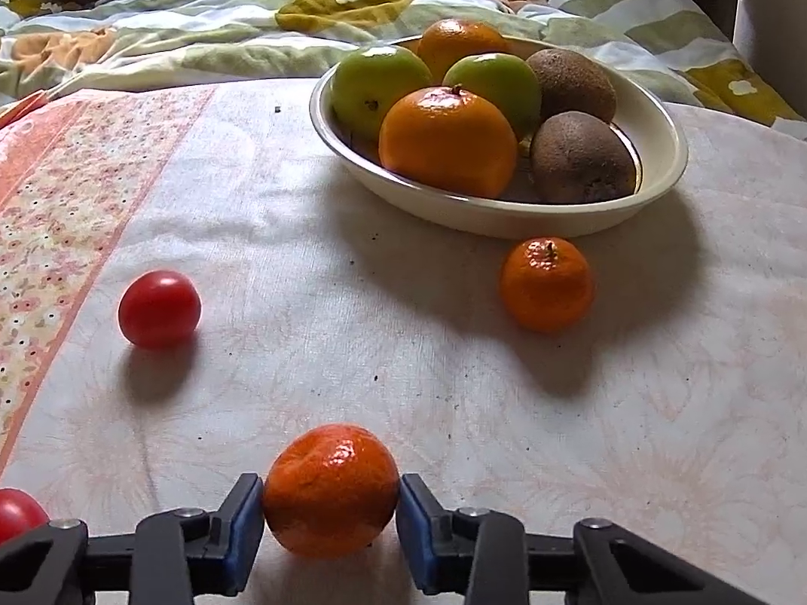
Q1. Would pulling the kiwi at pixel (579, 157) toward the tangerine at pixel (331, 487) mean dragging it to the right in the image?
A1. no

Q2. If a lamp at the camera lit two equally pale objects, which would get more light, the tangerine at pixel (331, 487) or the kiwi?
A2. the tangerine

Q3. In a copy of this image mirrored top-to-bottom, is the kiwi to the right or left of the tangerine at pixel (331, 487)?
A3. right

Q4. If y increases upward from the bottom of the image, is the y of the tangerine at pixel (331, 487) minus the y of the kiwi positive or negative?
A4. negative

